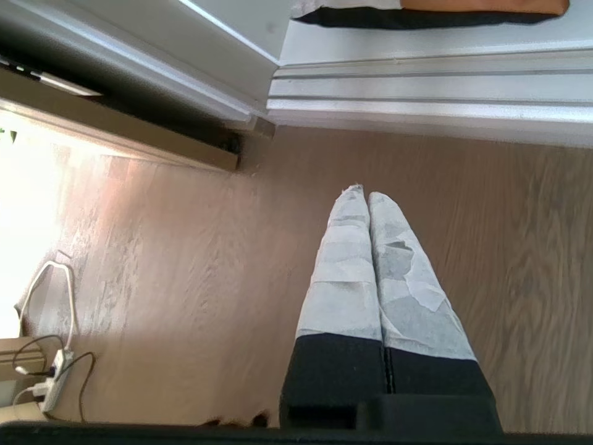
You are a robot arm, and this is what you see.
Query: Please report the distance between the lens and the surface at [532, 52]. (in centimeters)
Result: 50.2
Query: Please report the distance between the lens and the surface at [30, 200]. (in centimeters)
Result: 194.3
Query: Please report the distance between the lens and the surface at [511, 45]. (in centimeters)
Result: 51.8
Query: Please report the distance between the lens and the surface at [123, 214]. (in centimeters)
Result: 132.0
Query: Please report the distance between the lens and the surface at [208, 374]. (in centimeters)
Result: 93.9
